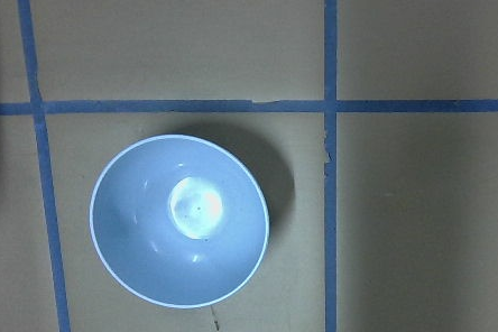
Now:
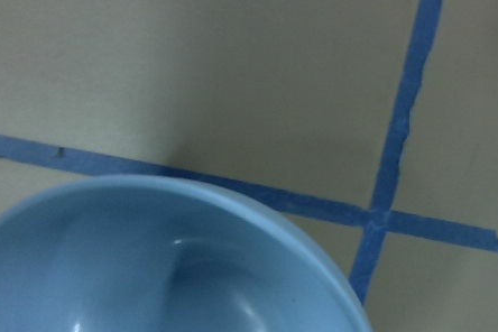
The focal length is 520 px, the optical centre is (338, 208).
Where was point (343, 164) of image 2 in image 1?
out of view
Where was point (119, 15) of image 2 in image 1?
[482, 25]
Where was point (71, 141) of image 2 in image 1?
[462, 96]
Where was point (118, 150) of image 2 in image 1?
[486, 96]
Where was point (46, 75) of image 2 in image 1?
[447, 64]
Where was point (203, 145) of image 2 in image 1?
out of view
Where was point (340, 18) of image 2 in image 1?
out of view
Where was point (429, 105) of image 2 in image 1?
out of view
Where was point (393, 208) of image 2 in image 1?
out of view
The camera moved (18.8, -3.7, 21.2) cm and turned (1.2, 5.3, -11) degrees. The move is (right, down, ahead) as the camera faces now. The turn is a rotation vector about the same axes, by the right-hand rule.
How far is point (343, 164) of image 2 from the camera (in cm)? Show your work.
Same point in image 1: out of view, so can't triangulate
Estimated depth ≈ 22.6 cm
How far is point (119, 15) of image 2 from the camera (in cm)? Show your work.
Same point in image 1: (482, 25)
Lens distortion: small
With the camera's turn undone = (482, 25) rotated by (-1.2, -5.3, 11) degrees = (461, 67)
Shift in x = 461 - 119 = 342 px
Pixels from centre = 461 - 338 = 123 px
Depth = (focal length · move right - pixels from centre · move ahead) / shift = (520 · 18.8 - 123 · 21.2) / 342 = (9776 - 2607.6) / 342 = 7168.4 / 342 = 21.0 cm
